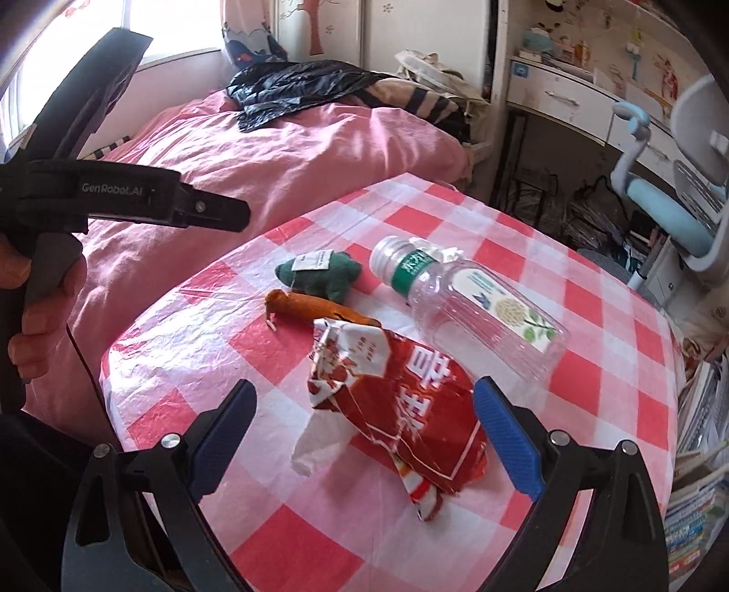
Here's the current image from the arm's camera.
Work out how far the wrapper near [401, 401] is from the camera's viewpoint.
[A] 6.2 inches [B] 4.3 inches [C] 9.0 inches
A
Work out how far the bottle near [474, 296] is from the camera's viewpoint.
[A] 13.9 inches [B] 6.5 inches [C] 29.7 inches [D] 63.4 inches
B
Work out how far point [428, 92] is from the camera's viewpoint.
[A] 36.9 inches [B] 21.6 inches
B
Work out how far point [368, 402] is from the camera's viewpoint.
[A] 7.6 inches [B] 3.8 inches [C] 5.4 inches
C
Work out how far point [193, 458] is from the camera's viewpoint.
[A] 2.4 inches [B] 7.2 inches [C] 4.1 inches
A
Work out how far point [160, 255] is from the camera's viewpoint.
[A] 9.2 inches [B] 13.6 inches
A
